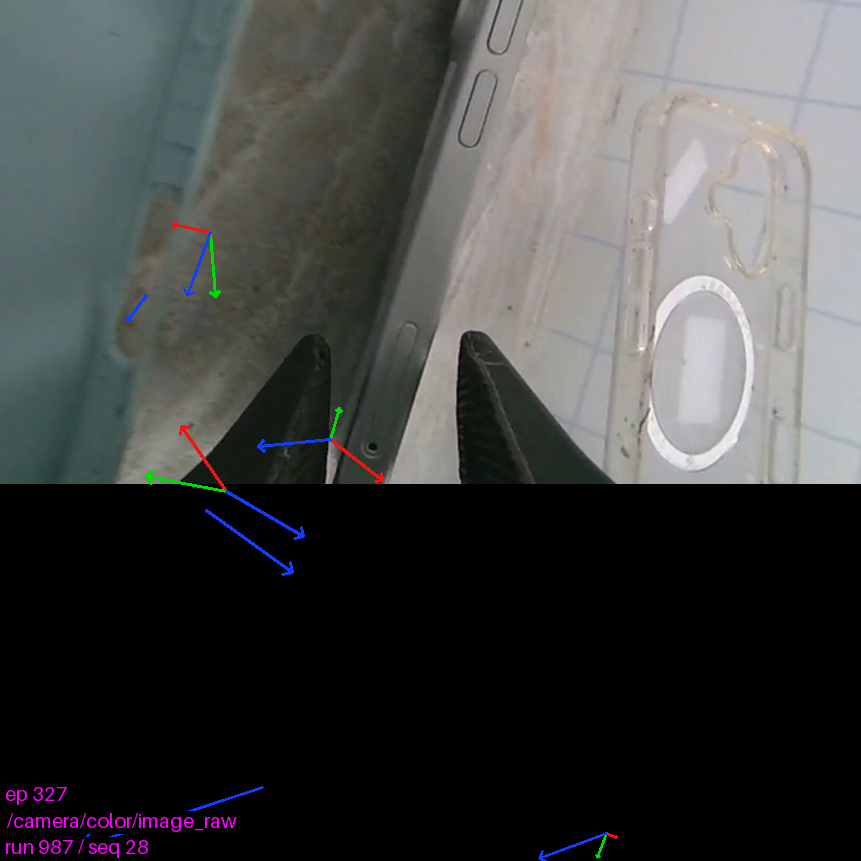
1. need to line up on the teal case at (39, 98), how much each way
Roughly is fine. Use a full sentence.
The sideways and vertical offset from the gripper's axis to the teal case at (39, 98) is 40 mm to the left and 49 mm up.
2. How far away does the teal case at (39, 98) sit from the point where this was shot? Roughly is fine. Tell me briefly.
The teal case at (39, 98) sits 66 mm from the camera.
